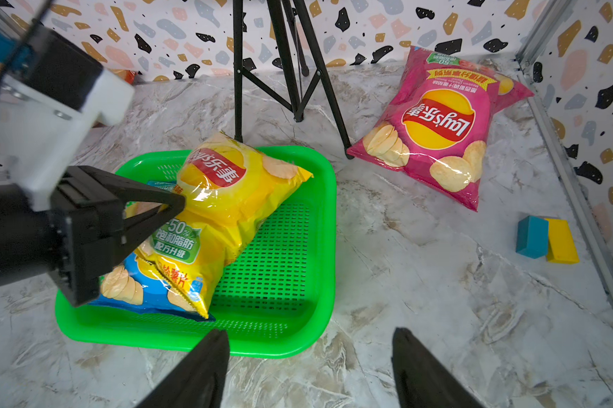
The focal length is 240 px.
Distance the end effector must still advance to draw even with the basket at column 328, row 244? 18.2 centimetres.
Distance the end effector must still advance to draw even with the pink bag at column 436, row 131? 30.7 centimetres.
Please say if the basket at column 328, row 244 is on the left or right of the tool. Right.
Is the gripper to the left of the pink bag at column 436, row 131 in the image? Yes.
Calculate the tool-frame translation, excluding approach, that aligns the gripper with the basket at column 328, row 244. Right by 2.1 centimetres / down by 8.4 centimetres.
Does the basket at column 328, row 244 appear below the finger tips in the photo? No.
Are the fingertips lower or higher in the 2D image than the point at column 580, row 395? Higher.
